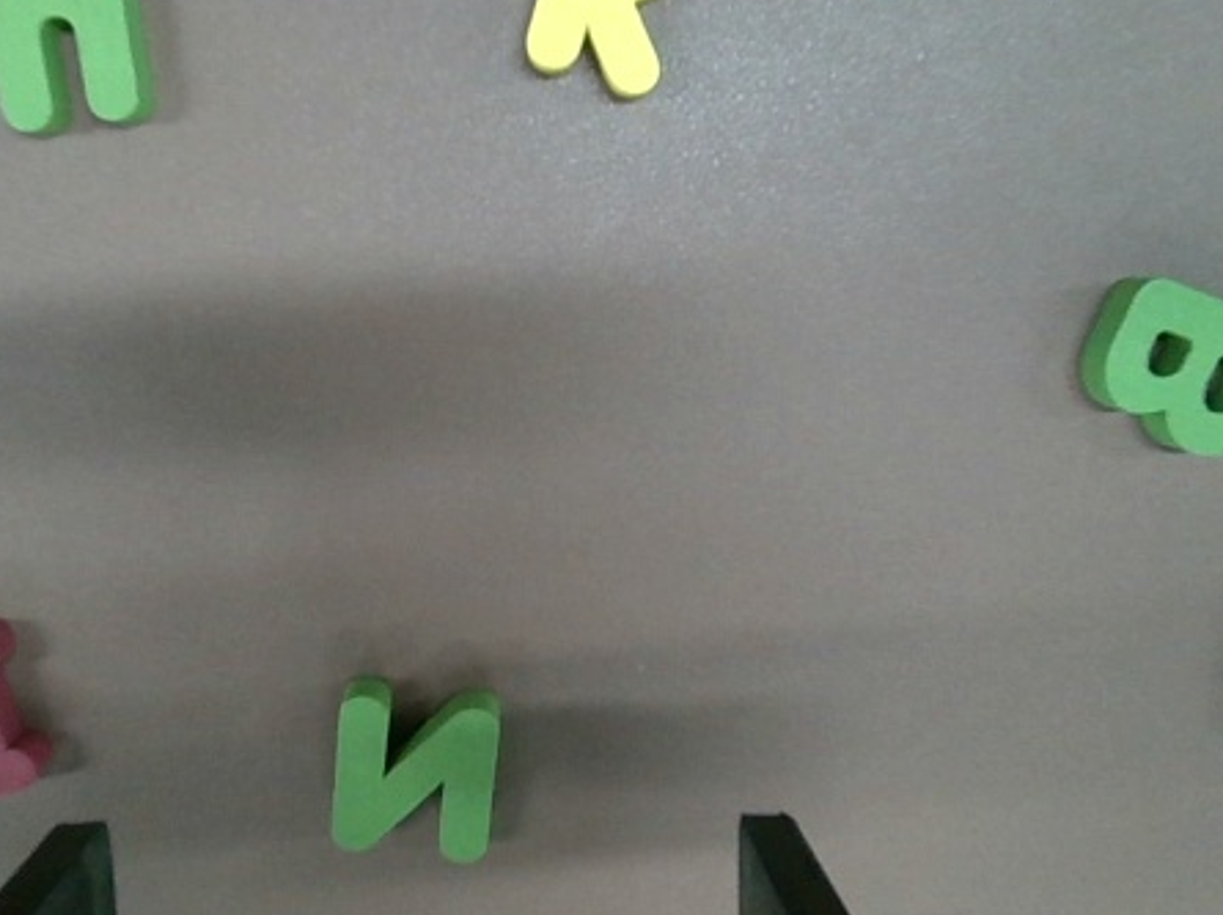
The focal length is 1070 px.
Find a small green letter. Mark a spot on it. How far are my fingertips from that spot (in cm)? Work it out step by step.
Where the fingertips would meet: pixel (426, 836), depth: about 16.4 cm
Small green letter: pixel (452, 754), depth: about 19.4 cm
Ahead = object depth - fingertip depth = 19.4 - 16.4 = 3.0 cm
Right of the fingertips: about 0.3 cm
Down from the fingertips: about -0.4 cm
Total distance = sqrt(ahead^2 + right^2 + down^2) = sqrt(3.0^2 + 0.3^2 + (-0.4)^2) = 3.0 cm
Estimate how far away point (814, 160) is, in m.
0.178
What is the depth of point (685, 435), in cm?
18.8
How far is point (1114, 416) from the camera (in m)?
0.185
